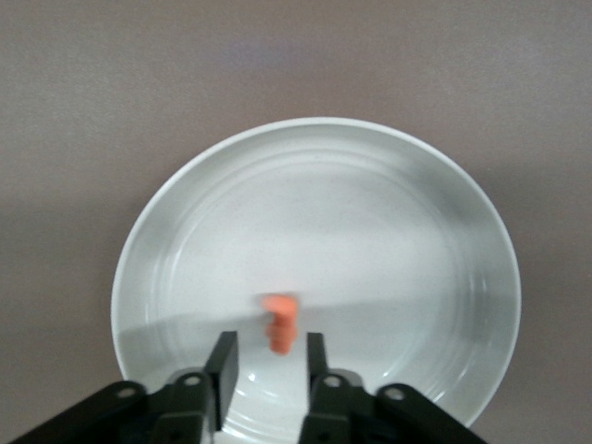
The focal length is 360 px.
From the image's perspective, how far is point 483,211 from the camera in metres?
0.166

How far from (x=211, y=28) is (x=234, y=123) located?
44 mm

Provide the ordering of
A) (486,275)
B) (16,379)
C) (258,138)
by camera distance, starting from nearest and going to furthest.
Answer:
(258,138)
(486,275)
(16,379)

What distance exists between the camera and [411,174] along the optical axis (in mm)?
169

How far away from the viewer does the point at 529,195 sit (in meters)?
0.189

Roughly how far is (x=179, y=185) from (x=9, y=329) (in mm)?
131

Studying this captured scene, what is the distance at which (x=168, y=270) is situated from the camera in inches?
7.11

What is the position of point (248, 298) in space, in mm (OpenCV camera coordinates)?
(-25, 40, 191)

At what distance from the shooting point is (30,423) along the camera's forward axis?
0.676ft

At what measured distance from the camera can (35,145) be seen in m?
0.174

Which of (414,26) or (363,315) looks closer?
(414,26)

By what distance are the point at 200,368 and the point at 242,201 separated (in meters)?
0.081

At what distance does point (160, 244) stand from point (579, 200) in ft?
0.717

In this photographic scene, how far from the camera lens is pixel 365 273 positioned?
190 millimetres

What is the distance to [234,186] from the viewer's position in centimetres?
17.4

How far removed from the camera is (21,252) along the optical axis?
0.185 m

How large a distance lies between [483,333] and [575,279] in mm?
66

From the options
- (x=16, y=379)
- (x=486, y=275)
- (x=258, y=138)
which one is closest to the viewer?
(x=258, y=138)

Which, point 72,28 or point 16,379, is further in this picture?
point 16,379

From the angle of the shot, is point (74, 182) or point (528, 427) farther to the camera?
point (528, 427)

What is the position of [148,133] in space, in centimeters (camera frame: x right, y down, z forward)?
(-7.1, -4.3, 17.5)

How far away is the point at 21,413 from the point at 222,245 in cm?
15.5

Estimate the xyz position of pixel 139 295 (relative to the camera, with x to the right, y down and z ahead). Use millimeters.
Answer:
(-76, 36, 176)
